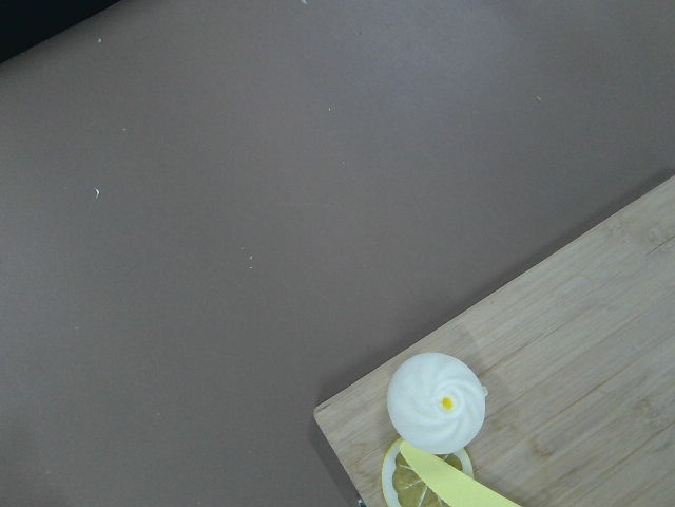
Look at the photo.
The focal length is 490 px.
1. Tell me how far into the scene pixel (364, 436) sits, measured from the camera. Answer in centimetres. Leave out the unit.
31.2
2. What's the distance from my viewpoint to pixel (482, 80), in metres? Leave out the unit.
0.379
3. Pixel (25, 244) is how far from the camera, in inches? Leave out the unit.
13.7
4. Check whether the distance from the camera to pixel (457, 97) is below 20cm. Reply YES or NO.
NO.
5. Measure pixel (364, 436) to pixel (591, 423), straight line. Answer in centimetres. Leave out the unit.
14.7
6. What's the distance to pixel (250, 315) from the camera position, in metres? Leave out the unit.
0.341
